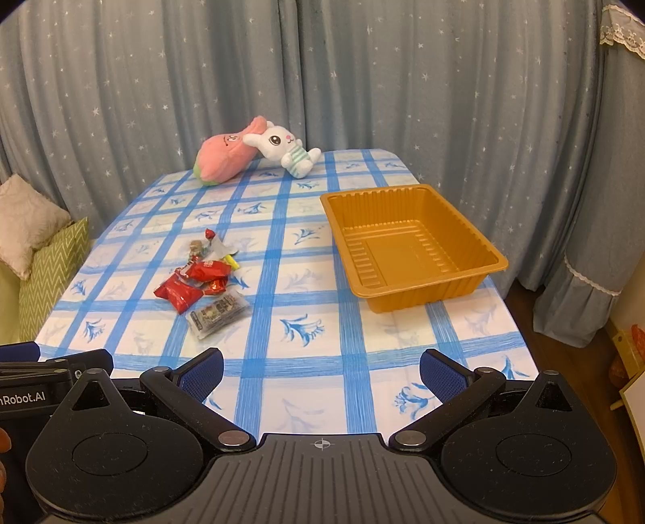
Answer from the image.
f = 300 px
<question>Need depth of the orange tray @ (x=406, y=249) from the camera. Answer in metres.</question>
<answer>About 0.486 metres</answer>
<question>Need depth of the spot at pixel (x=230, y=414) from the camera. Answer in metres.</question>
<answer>About 0.289 metres</answer>
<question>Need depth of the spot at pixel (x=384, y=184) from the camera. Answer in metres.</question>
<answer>About 0.684 metres</answer>
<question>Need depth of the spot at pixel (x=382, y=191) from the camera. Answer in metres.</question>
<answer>About 0.525 metres</answer>
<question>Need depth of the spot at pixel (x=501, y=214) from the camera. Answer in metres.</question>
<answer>About 1.094 metres</answer>
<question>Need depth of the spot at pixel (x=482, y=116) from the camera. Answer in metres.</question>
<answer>About 0.889 metres</answer>
